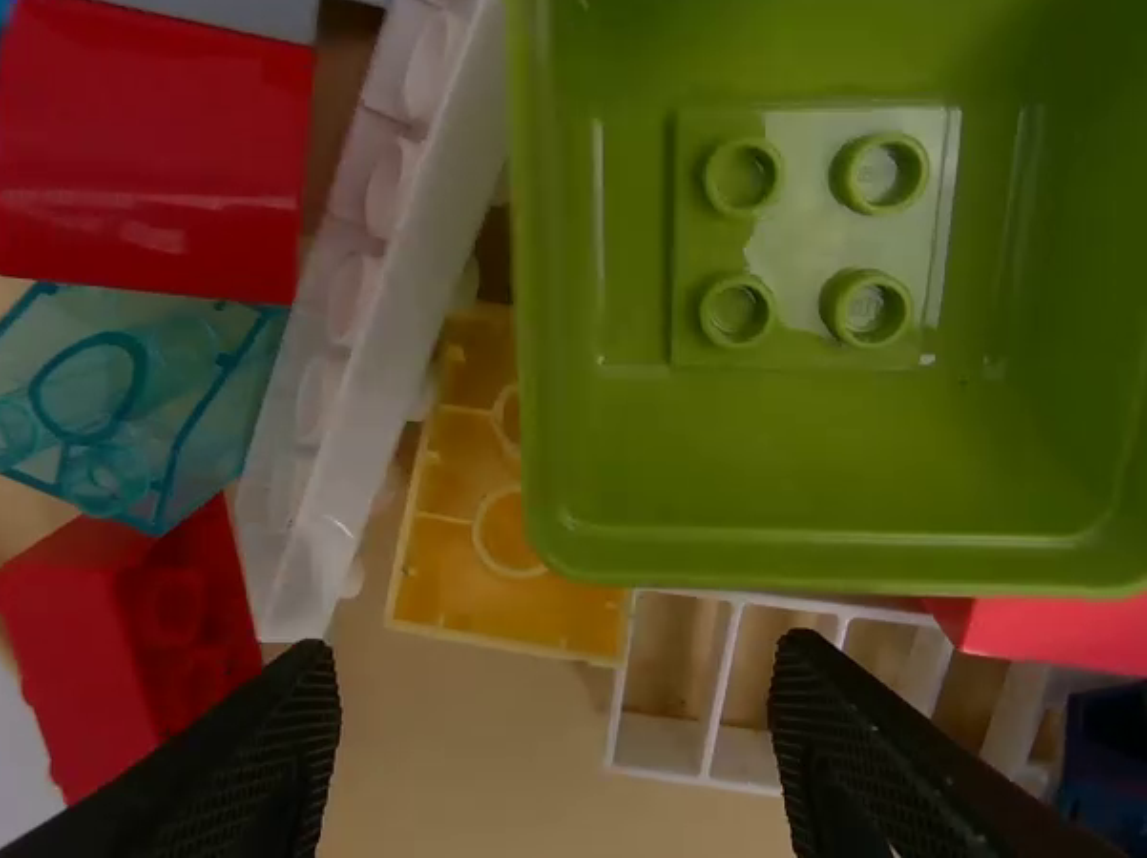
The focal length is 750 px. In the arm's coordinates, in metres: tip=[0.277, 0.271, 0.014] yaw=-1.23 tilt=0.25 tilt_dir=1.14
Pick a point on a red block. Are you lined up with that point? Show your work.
Red block: at (147, 143)
Spot straight below the gripper: (566, 643)
Error right in the picture ≈ -0.051 m
Error up in the picture ≈ 0.066 m
Picture right, in the arm's axes = (cos(yaw), sin(yaw)) = (cos(-1.23), sin(-1.23)) = (0.334, -0.942)
Picture up, in the arm's axes = (-sin(yaw), cos(yaw)) = (0.942, 0.334)
Move = error right × picture right + error up × picture up = -0.051 × (0.334, -0.942) + 0.066 × (0.942, 0.334) = (0.045, 0.070) m
Target = tip + move = (0.277, 0.271) + (0.045, 0.070) = (0.322, 0.341) m
Distance to move = √(0.045² + 0.070²) = 0.083 m
Lined up (within 0.02 m)? 0.083 ≥ 0.02, so no
